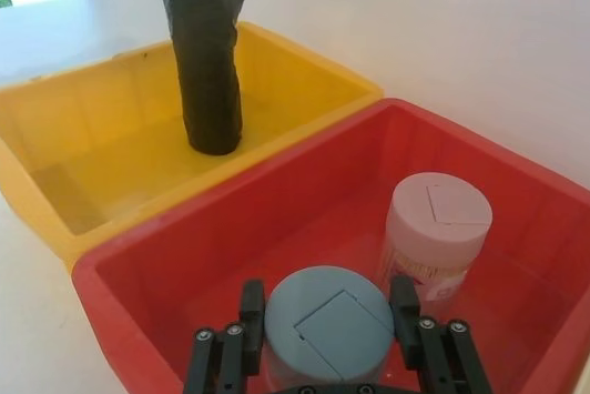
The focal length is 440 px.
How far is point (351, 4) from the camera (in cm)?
38.0
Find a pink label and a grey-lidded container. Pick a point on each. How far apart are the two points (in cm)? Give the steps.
Pink label: at (441, 290), depth: about 21.5 cm
Grey-lidded container: at (328, 322), depth: about 15.7 cm
Offset in the image plane: about 5.9 cm
Depth offset = 21.5 - 15.7 = 5.8 cm
Total distance = sqrt(offset in the image plane^2 + depth offset^2) = sqrt(5.9^2 + 5.8^2) = 8.3 cm
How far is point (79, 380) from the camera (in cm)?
22.4
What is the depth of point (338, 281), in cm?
16.7
